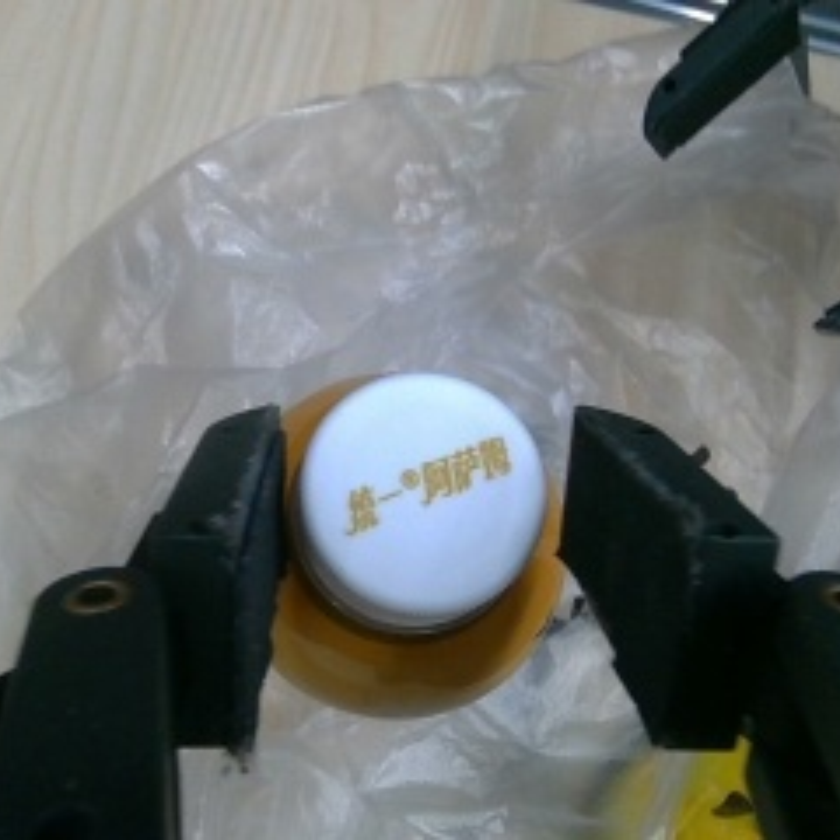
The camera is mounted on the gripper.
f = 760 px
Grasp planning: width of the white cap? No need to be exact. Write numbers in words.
twenty-nine millimetres
